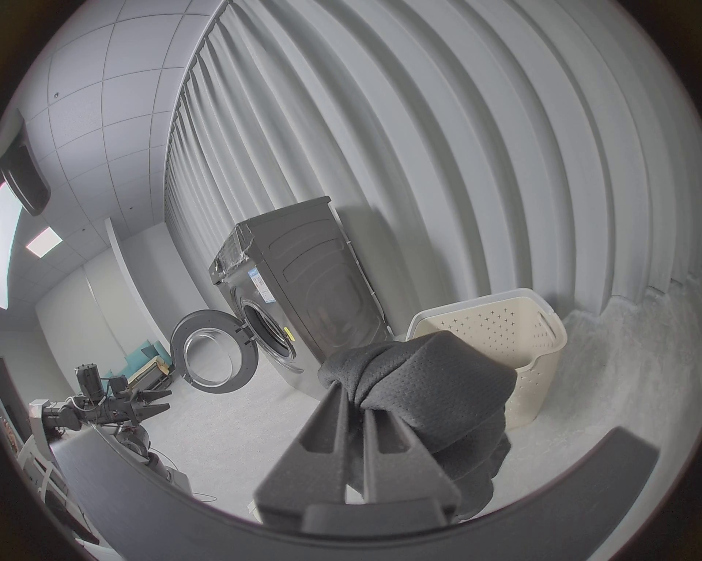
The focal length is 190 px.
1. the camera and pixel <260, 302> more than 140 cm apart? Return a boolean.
False
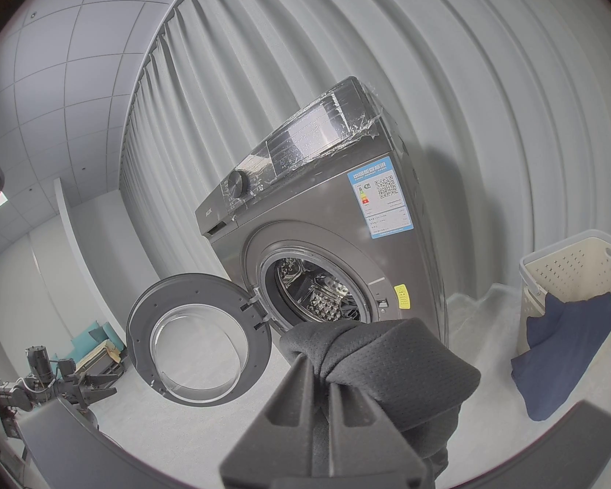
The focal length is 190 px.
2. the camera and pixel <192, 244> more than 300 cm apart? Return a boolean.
False
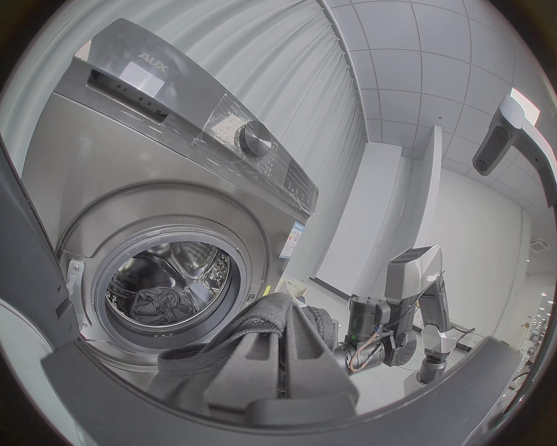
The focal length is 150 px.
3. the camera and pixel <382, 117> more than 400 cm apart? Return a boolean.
False
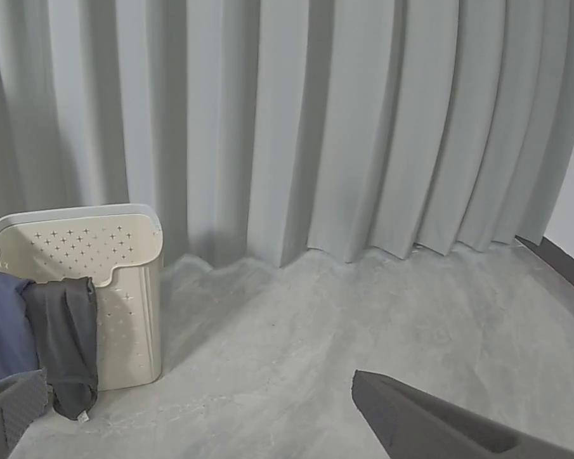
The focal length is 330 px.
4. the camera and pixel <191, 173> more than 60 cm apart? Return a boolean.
True
